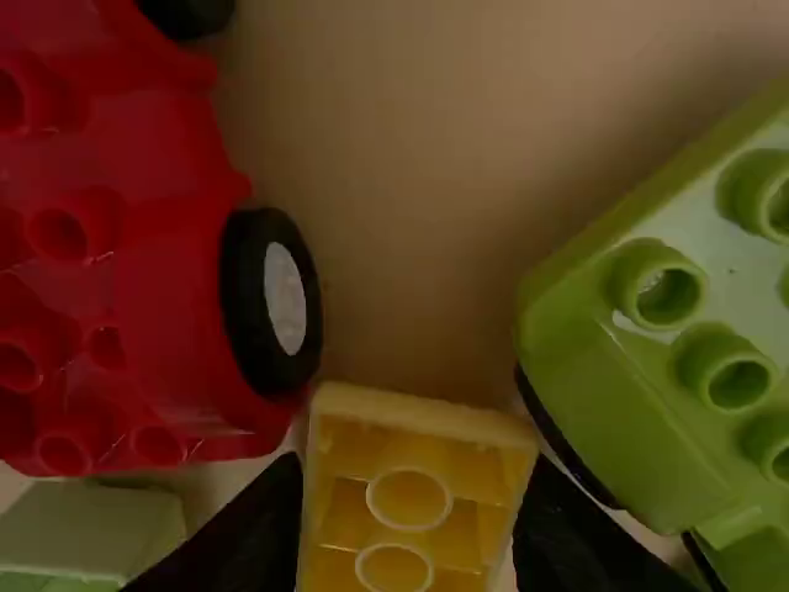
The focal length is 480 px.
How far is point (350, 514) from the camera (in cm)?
7.7
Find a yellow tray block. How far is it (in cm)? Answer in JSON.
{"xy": [417, 481], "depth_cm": 7.2}
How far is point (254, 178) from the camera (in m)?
0.08
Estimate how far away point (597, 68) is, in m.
0.07
